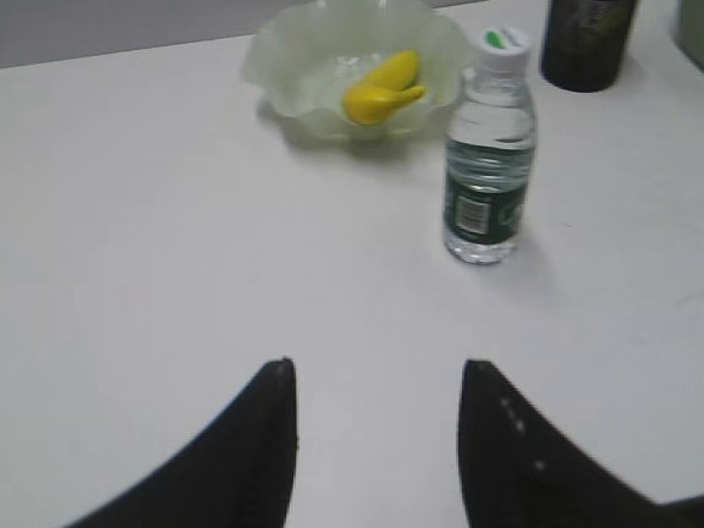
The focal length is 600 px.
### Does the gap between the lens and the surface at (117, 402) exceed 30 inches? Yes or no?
No.

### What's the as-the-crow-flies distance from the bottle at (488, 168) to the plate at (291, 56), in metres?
0.305 metres.

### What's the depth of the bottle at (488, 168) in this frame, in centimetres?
38.2 centimetres.

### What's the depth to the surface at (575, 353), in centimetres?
40.2 centimetres.

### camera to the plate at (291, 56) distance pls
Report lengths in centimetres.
60.3 centimetres.

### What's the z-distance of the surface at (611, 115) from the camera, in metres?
0.559 metres.

